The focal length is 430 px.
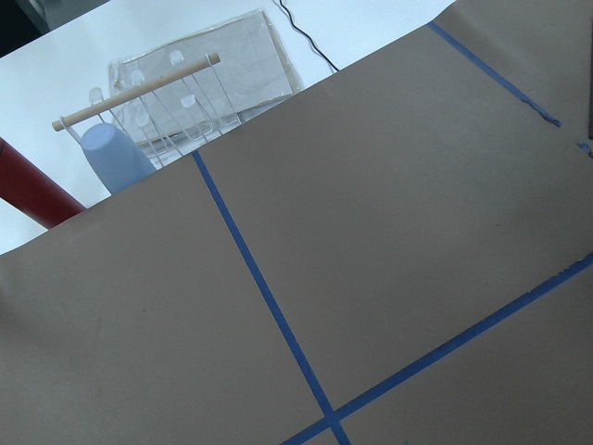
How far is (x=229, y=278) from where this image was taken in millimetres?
512

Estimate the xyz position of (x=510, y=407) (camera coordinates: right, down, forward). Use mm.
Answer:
(196, 167, 394)

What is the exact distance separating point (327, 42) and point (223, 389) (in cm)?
66.2

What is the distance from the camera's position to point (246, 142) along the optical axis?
0.607m

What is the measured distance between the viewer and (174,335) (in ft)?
1.615

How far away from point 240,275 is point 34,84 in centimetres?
76.8

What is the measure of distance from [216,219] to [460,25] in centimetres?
45.5

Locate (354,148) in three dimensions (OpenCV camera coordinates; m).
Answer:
(0.075, -0.100, 0.566)

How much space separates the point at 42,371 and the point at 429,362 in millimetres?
438

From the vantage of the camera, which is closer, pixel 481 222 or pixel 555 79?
pixel 481 222

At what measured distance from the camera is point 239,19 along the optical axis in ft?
2.960

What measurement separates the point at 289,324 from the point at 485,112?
363 mm

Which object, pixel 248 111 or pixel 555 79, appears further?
pixel 248 111

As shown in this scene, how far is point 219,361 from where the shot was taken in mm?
468

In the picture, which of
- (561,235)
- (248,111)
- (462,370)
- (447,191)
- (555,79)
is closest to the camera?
(462,370)

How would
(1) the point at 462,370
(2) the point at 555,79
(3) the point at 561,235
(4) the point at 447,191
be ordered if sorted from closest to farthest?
(1) the point at 462,370 → (3) the point at 561,235 → (4) the point at 447,191 → (2) the point at 555,79

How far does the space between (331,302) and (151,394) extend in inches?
8.59

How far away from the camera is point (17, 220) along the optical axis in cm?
75.3

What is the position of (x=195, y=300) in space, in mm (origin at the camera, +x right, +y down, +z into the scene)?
(-120, 89, 507)

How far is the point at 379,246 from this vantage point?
49.5cm

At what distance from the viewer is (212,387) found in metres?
0.456

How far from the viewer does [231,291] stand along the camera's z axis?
504 millimetres

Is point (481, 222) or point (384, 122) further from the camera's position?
point (384, 122)
